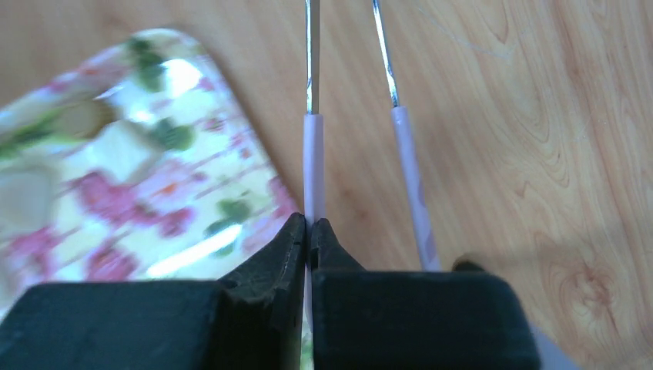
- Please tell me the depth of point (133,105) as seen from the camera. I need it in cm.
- Roughly 17.4 centimetres from the viewpoint.
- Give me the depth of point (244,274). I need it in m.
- 0.083 metres.
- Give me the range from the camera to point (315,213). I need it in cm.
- Close to 13.8 centimetres.
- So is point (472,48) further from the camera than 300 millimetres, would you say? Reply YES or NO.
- NO
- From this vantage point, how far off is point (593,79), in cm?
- The camera is 18.7 centimetres from point (593,79).
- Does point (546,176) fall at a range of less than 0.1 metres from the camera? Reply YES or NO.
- NO
